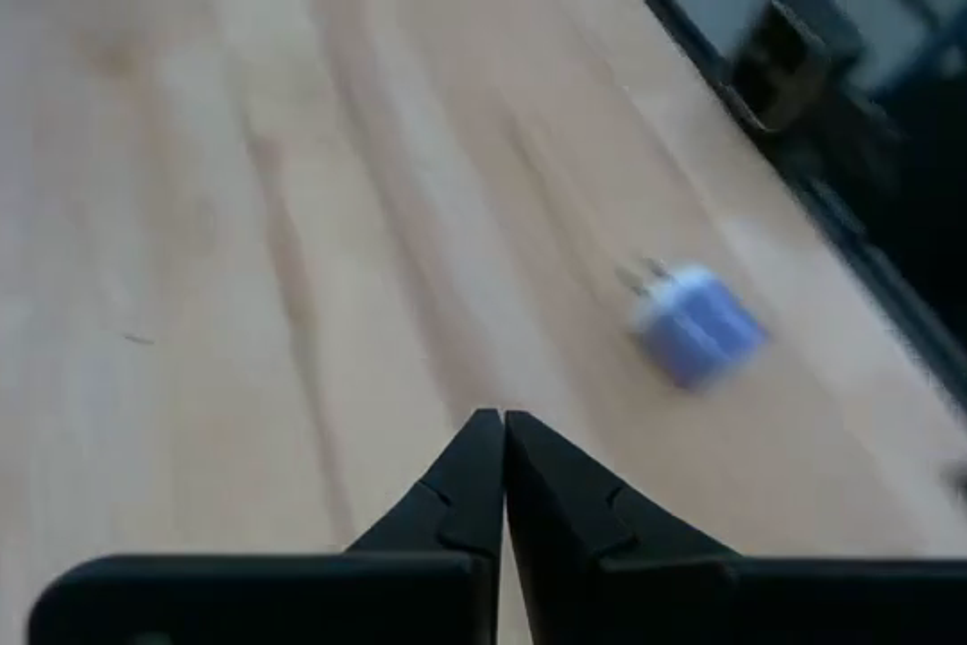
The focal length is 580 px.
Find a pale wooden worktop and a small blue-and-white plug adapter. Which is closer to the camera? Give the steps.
Pale wooden worktop: at (138, 269), depth ≈ 22.6 cm
Small blue-and-white plug adapter: at (693, 326), depth ≈ 19.3 cm
Compare the depths: 19.3 < 22.6
Closer to the camera: small blue-and-white plug adapter
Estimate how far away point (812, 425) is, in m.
0.207
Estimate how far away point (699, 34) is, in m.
0.311
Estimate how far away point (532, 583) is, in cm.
8.5
